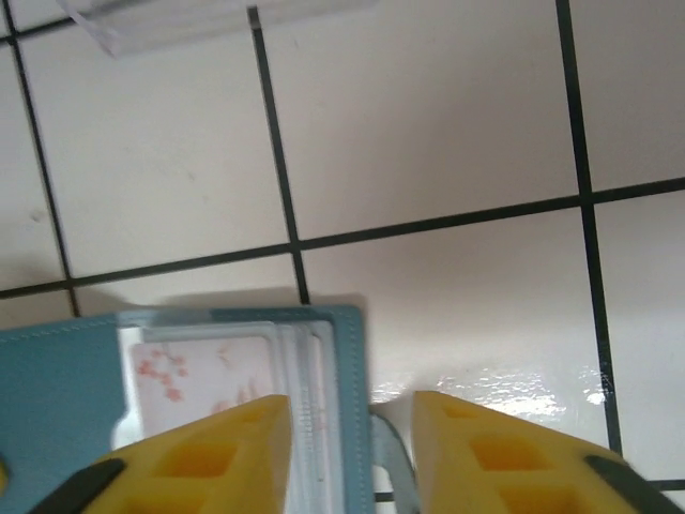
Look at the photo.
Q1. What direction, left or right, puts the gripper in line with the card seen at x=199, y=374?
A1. It's left for the card seen at x=199, y=374.

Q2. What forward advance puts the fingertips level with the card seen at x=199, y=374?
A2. 6.2 cm or so.

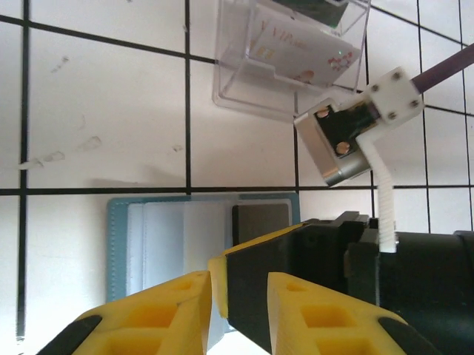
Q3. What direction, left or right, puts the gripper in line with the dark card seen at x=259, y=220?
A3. It's right for the dark card seen at x=259, y=220.

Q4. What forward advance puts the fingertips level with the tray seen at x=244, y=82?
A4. 18.1 cm or so.

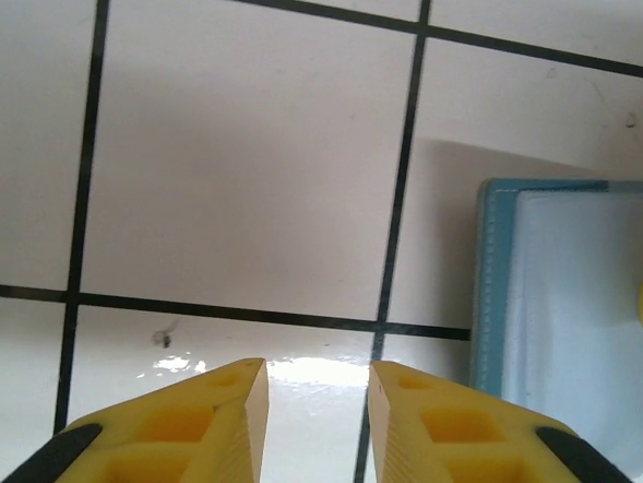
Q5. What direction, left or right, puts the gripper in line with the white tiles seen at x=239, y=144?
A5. It's left for the white tiles seen at x=239, y=144.

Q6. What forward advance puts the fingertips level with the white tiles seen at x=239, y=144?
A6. 6.5 cm or so.

